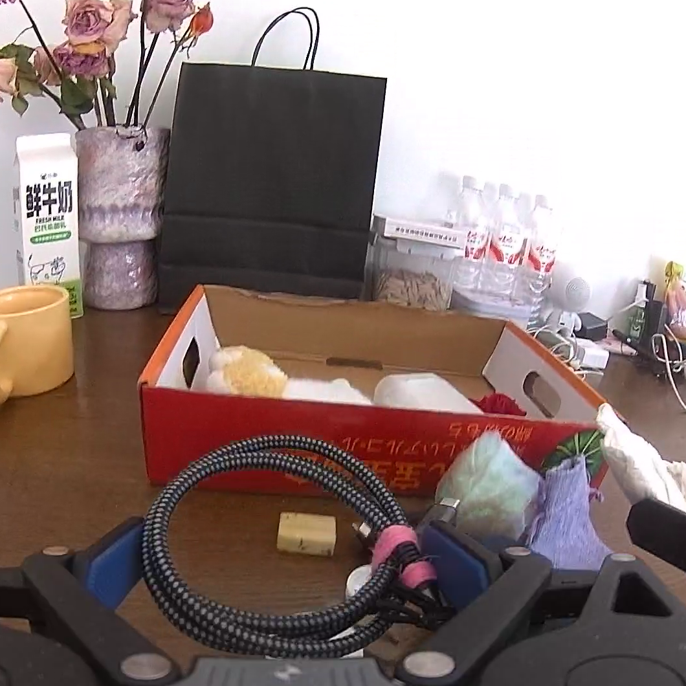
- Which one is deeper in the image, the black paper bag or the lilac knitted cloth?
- the black paper bag
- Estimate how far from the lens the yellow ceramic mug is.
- 13.9 inches
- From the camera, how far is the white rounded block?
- 13.9 inches
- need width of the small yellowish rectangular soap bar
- 1.2 inches
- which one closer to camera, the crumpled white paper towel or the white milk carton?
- the crumpled white paper towel
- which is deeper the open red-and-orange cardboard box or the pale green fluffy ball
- the open red-and-orange cardboard box
